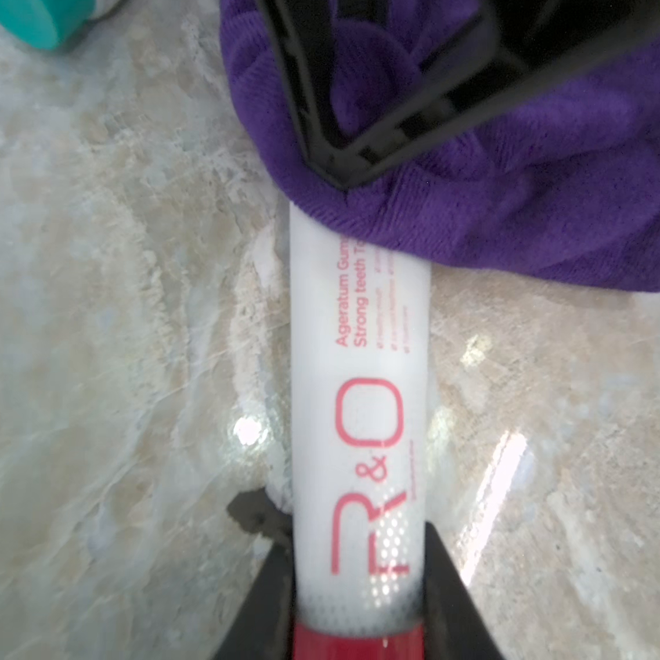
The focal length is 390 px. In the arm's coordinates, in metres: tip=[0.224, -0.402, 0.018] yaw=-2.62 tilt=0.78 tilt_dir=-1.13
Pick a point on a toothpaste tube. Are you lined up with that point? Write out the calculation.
Toothpaste tube: at (359, 355)
Spot straight below the gripper: (361, 533)
Error right in the picture: about -0.003 m
Error up in the picture: about 0.036 m
Picture right, in the arm's axes = (cos(yaw), sin(yaw)) = (cos(-2.62), sin(-2.62)) = (-0.867, -0.498)
Picture up, in the arm's axes = (-sin(yaw), cos(yaw)) = (0.498, -0.867)
Move = error right * picture right + error up * picture up = -0.003 * (-0.867, -0.498) + 0.036 * (0.498, -0.867) = (0.021, -0.030) m
Goal = tip + move = (0.224, -0.402) + (0.021, -0.030) = (0.245, -0.432) m
Distance to move = sqrt(0.021^2 + (-0.030)^2) = 0.037 m
Lined up (within 0.02 m)? 0.037 >= 0.02, so no
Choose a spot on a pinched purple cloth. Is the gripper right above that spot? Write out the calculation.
Pinched purple cloth: at (534, 205)
Spot straight below the gripper: (361, 533)
Error right in the picture: about 0.046 m
Error up in the picture: about 0.078 m
Picture right, in the arm's axes = (cos(yaw), sin(yaw)) = (cos(-2.62), sin(-2.62)) = (-0.867, -0.498)
Picture up, in the arm's axes = (-sin(yaw), cos(yaw)) = (0.498, -0.867)
Move = error right * picture right + error up * picture up = 0.046 * (-0.867, -0.498) + 0.078 * (0.498, -0.867) = (-0.001, -0.091) m
Goal = tip + move = (0.224, -0.402) + (-0.001, -0.091) = (0.223, -0.493) m
Distance to move = sqrt((-0.001)^2 + (-0.091)^2) = 0.091 m
Lined up (within 0.02 m)? 0.091 >= 0.02, so no
